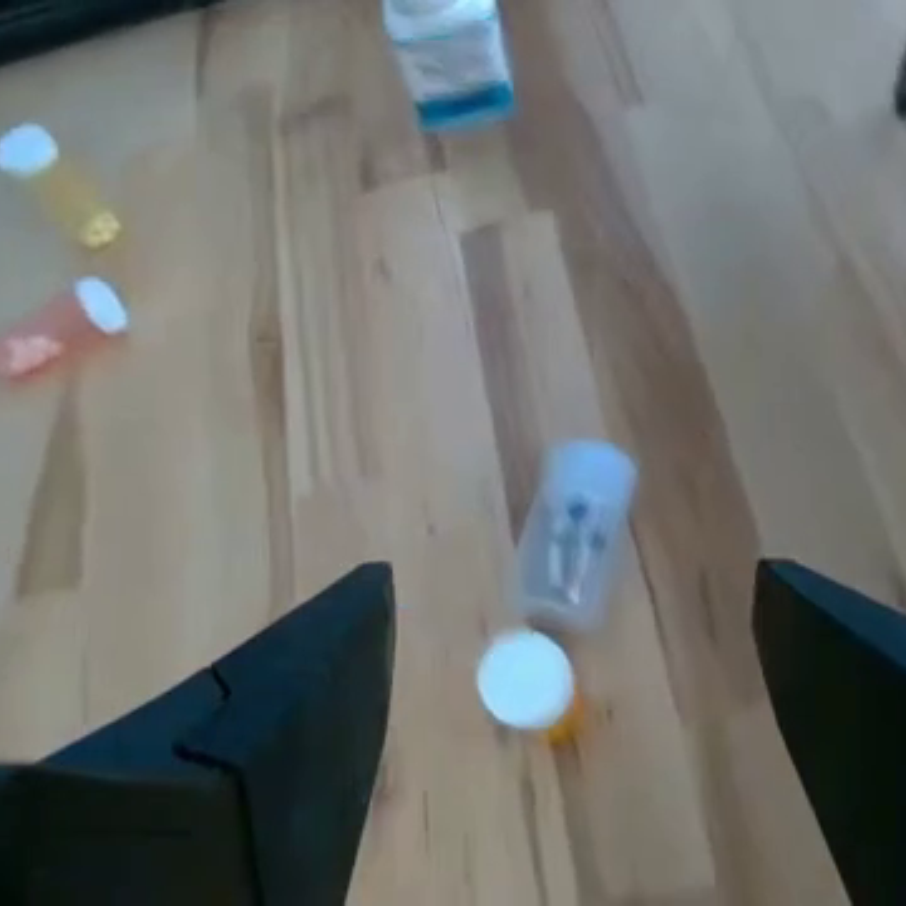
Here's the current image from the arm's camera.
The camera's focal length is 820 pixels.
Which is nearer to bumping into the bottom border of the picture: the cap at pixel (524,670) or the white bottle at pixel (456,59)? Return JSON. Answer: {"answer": "the cap"}
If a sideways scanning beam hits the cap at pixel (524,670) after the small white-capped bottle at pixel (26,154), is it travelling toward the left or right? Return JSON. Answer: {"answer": "right"}
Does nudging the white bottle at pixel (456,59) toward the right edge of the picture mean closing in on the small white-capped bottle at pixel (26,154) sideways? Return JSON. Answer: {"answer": "no"}
